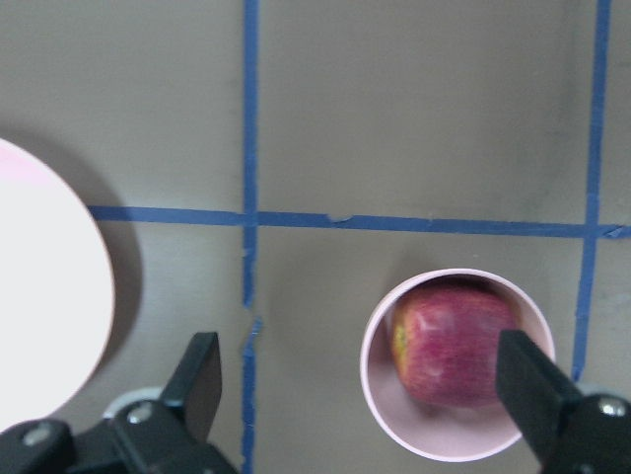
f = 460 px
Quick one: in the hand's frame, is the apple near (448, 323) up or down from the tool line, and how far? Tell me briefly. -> You'd move 0.035 m down.
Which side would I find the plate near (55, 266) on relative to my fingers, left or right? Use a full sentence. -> To reach the plate near (55, 266), the hand has to go left.
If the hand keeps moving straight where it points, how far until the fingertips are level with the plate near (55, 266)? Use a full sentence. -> The approach depth from the fingertips to the plate near (55, 266) is about 0.142 m.
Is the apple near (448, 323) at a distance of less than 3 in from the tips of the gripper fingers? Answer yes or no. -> no
